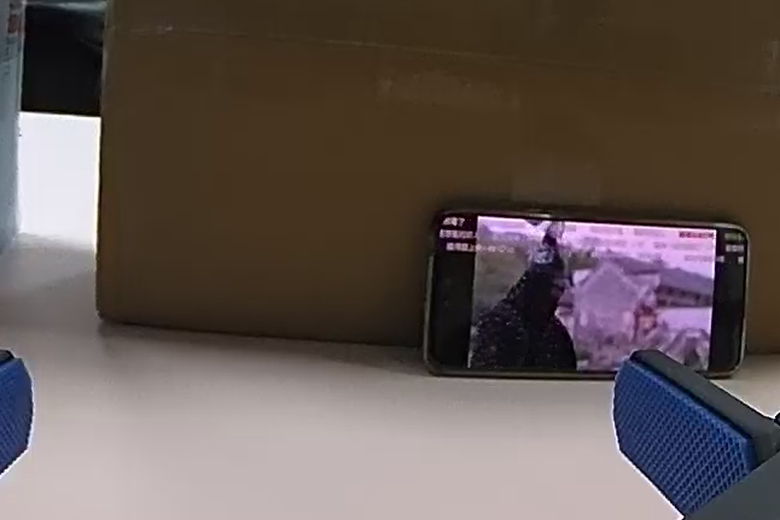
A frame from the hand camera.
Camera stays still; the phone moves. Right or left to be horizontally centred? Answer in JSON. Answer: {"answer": "left"}
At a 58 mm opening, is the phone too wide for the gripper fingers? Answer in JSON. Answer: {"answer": true}
